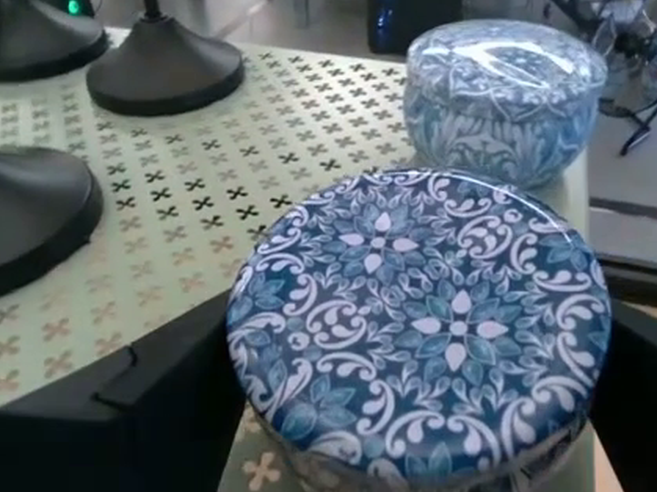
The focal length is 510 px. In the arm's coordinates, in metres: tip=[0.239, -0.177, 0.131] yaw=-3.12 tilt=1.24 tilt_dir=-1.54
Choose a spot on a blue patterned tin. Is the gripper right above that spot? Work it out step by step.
Blue patterned tin: at (416, 317)
Spot straight below the gripper: (417, 305)
Offset right in the picture ≈ -0.002 m
Offset up in the picture ≈ -0.021 m
Picture right, in the arm's axes = (cos(yaw), sin(yaw)) = (cos(-3.12), sin(-3.12)) = (-1.000, -0.022)
Picture up, in the arm's axes = (-sin(yaw), cos(yaw)) = (0.022, -1.000)
Move = offset right × picture right + offset up × picture up = -0.002 × (-1.000, -0.022) + (-0.021) × (0.022, -1.000) = (0.002, 0.021) m
New position = tip + move = (0.239, -0.177) + (0.002, 0.021) = (0.241, -0.156) m
Length of the move = √(0.002² + 0.021²) = 0.021 m
Lined up (within 0.02 m)? 0.021 ≥ 0.02, so no
